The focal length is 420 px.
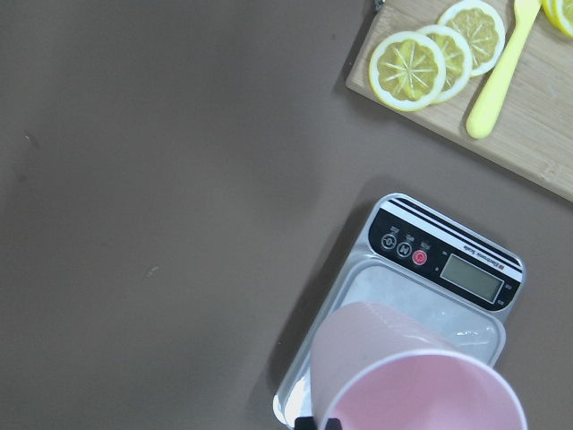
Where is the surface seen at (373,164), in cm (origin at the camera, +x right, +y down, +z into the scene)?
(7.1, -4.4, 34.1)

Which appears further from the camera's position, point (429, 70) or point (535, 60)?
point (535, 60)

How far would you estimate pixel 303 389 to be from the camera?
31.2cm

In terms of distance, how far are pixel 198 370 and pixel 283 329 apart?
76 millimetres

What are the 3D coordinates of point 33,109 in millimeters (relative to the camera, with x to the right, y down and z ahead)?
(-184, -78, 302)

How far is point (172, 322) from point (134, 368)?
0.047 metres

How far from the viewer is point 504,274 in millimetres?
344

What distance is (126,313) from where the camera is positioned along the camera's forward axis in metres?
0.326

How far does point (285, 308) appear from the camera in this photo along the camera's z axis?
1.126 ft

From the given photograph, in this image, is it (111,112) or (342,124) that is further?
(342,124)

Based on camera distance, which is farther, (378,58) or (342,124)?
(342,124)

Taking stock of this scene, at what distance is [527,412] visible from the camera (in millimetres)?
385

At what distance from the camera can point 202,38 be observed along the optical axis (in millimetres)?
314

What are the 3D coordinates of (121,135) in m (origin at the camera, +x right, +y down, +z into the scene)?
(-0.124, -0.061, 0.312)

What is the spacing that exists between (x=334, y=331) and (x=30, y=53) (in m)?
0.286

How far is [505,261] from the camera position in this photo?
34.3 centimetres

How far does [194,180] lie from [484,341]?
10.27 inches

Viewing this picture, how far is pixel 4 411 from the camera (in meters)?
0.319

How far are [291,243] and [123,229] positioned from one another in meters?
0.131

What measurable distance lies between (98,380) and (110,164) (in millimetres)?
170

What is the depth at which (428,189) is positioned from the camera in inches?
13.78
